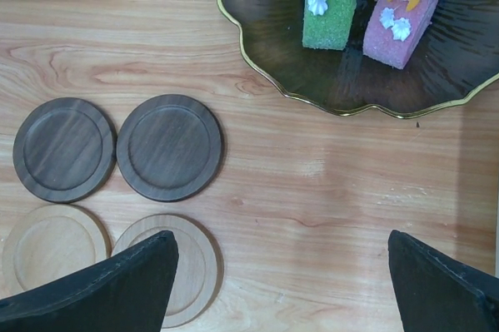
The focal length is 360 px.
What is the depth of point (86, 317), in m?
0.08
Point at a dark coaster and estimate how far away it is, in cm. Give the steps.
Location: (64, 141)
Endpoints: (63, 98), (63, 202)
Size in the image = 202 - 98 = 104 px
Real size ≈ 8.9 cm
Depth = focal length · real size / size in the image = 360 · 8.9 / 104 = 30.8 cm
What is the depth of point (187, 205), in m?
0.29
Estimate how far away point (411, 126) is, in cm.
28.7
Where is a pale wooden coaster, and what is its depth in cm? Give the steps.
Location: (57, 243)
Endpoints: (2, 262), (99, 222)
Size in the image = √((99 - 2)² + (262 - 222)²) = 105 px
Real size ≈ 9.0 cm
Depth = focal length · real size / size in the image = 360 · 9.0 / 105 = 30.9 cm
